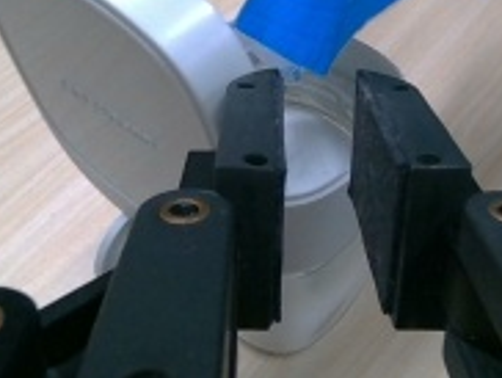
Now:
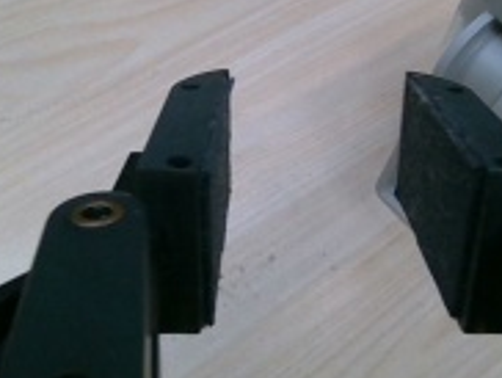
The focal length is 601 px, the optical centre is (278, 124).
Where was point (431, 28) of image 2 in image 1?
hidden
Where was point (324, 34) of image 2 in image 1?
hidden
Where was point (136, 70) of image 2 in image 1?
out of view
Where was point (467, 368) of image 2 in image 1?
out of view
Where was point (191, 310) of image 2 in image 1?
on the gripper
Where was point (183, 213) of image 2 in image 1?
on the gripper
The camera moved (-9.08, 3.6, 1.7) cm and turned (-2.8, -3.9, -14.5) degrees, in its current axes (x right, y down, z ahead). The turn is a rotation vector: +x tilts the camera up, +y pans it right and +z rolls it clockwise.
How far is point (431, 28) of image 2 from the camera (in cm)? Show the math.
In image 1: hidden, so can't triangulate
Depth by eye ≈ 29.4 cm
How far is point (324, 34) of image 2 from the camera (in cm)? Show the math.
In image 1: hidden, so can't triangulate
Depth by eye ≈ 28.1 cm
